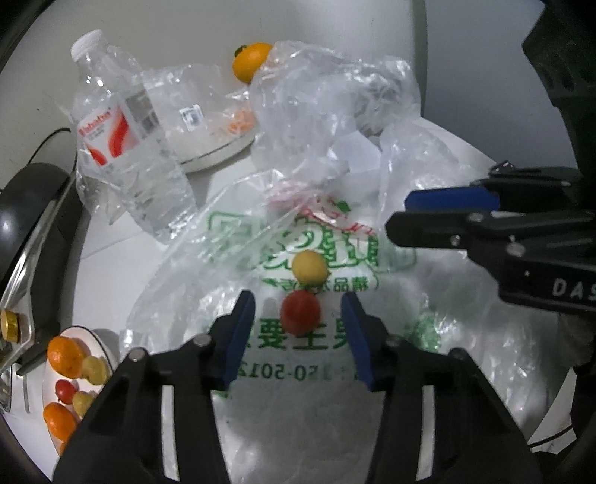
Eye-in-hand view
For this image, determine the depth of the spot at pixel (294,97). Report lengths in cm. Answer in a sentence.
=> Its depth is about 14.4 centimeters.
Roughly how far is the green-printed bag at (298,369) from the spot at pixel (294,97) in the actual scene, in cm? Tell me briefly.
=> Straight line: 18.7 centimeters.
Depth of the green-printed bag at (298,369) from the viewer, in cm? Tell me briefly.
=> Depth: 12.8 centimeters.
